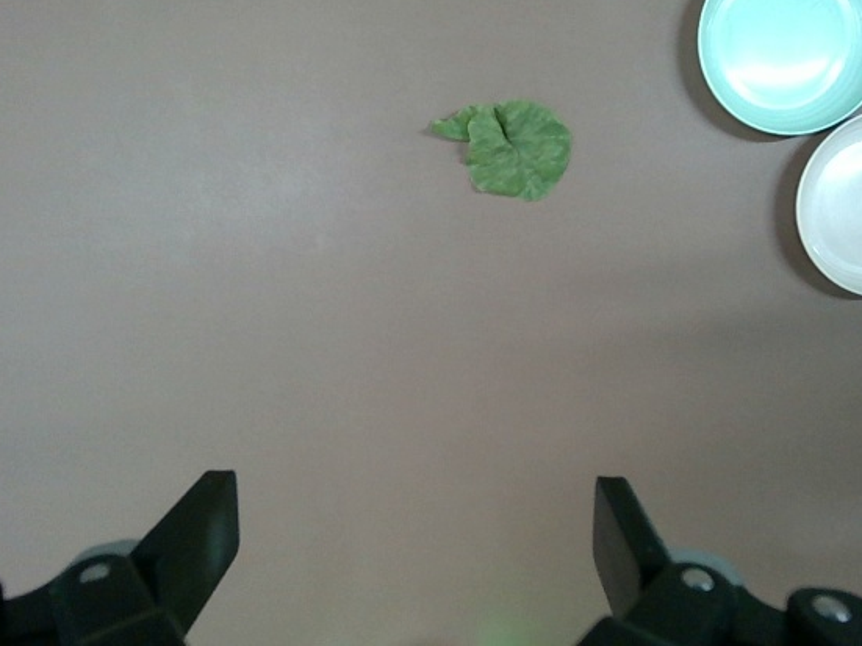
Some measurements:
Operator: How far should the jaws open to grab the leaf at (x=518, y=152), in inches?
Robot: 4.2in
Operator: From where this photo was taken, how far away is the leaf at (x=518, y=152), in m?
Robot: 0.644m
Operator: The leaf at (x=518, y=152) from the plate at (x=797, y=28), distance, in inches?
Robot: 12.5in
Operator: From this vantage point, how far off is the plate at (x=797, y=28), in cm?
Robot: 62.8cm
